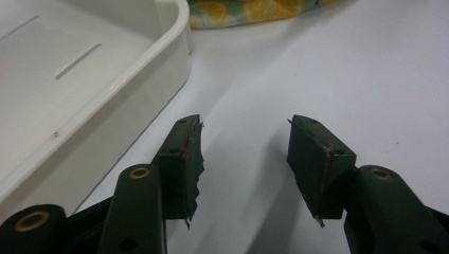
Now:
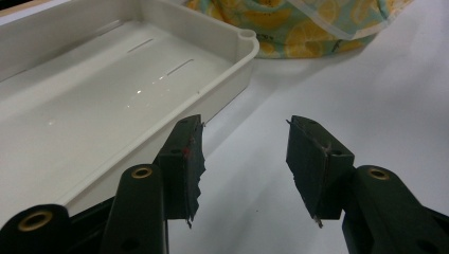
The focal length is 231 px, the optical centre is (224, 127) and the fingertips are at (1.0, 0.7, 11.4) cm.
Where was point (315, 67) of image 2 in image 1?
[294, 30]
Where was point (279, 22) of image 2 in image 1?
out of view
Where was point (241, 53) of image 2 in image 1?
[165, 24]
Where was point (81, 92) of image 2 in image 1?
out of view
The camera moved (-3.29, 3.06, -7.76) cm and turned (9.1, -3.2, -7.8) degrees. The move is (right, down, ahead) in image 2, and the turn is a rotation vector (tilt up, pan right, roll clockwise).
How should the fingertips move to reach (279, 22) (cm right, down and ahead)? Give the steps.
Same point in image 1: out of view, so can't triangulate
Depth ≈ 22.5 cm
Right of the camera = (x - centre x) × depth / focal length = (279 - 224) × 22.5 / 231 = 5.4 cm
Down from the camera = (y - centre y) × depth / focal length = (22 - 127) × 22.5 / 231 = -10.2 cm
From the fingertips = (right, down, depth) - fingertips = (5.4, -10.2, 22.5) - (1.0, 0.7, 11.4) = (4.4, -10.9, 11.1) cm
Between the fingers? no
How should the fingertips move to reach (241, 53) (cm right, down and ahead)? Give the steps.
Same point in image 1: (165, 24)
Lens distortion: small
Without the rotation = (165, 24) rotated by (-9.1, 3.2, 7.8) degrees = (193, 61)
Parallax in x = 193 - 241 = -48 px
Pixels from centre = 193 - 224 = -31 px
Depth = (focal length × move right - pixels from centre × move ahead) / parallax = (231 × (-3.29) - (-31) × (-7.76)) / (-48) = (-759.99 - 240.56) / (-48) = -1000.55 / (-48) = 20.8 cm
Right of the camera = (x - centre x) × depth / focal length = (241 - 224) × 20.8 / 231 = 1.5 cm
Down from the camera = (y - centre y) × depth / focal length = (53 - 127) × 20.8 / 231 = -6.7 cm
From the fingertips = (right, down, depth) - fingertips = (1.5, -6.7, 20.8) - (1.0, 0.7, 11.4) = (0.5, -7.4, 9.4) cm
Between the fingers? no
